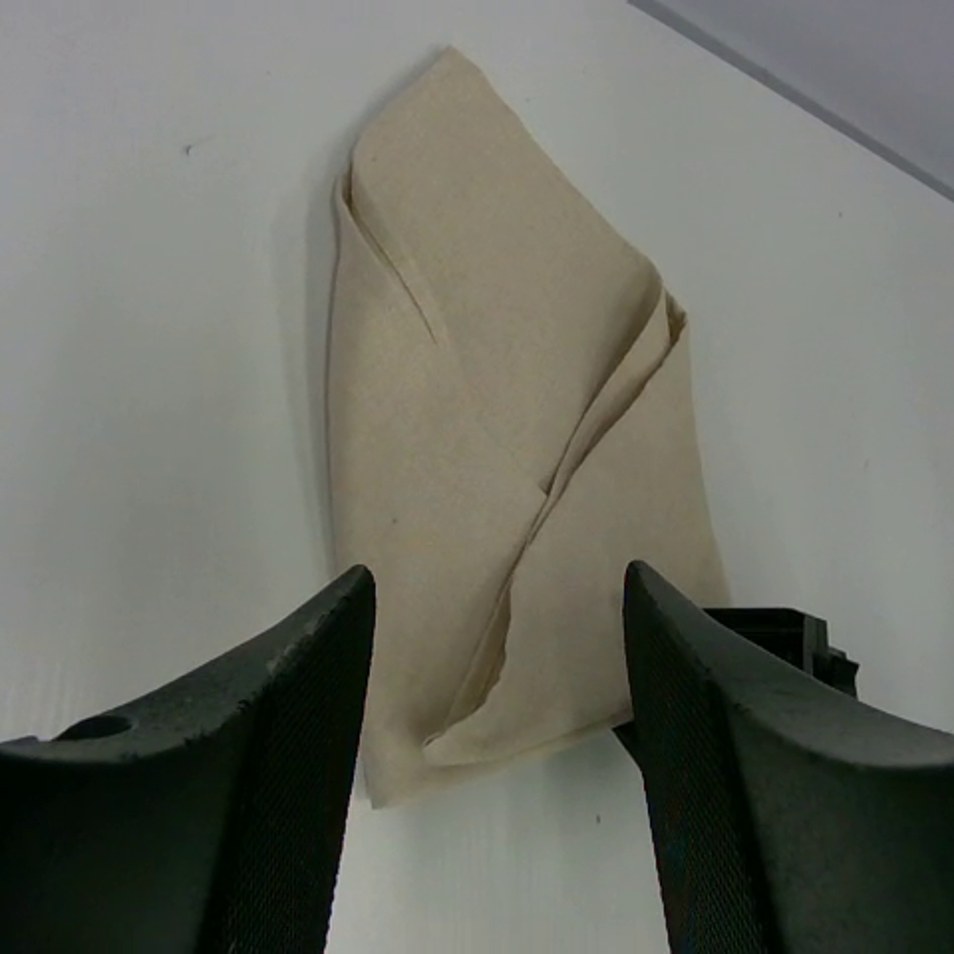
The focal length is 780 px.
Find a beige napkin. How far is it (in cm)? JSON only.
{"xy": [513, 432], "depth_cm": 39.6}
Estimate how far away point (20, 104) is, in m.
0.291
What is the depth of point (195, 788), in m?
0.064
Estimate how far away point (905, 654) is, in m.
0.568
